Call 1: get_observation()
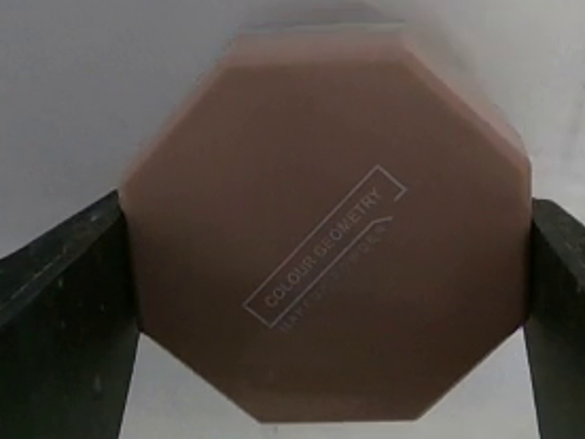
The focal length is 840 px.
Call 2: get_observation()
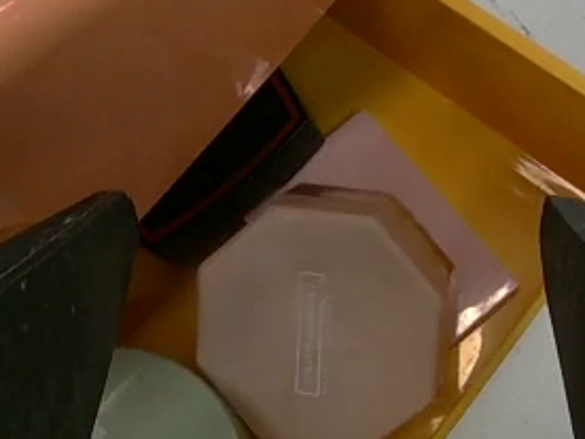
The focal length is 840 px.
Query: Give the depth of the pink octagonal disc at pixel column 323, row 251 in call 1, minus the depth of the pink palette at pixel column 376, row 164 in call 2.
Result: -14 cm
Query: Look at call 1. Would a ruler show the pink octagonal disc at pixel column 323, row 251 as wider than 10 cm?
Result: No
